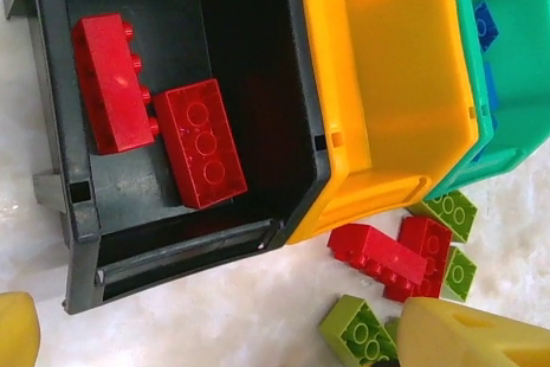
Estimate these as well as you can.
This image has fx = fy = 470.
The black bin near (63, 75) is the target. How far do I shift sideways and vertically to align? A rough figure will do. Shift 5 cm to the left and 2 cm up.
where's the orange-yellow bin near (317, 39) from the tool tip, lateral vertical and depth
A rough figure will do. Travel 5 cm to the right, 2 cm up and 15 cm forward.
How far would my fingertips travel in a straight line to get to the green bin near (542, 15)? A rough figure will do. Around 37 cm to the green bin near (542, 15).
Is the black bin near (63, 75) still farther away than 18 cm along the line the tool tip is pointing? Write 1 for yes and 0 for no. 0
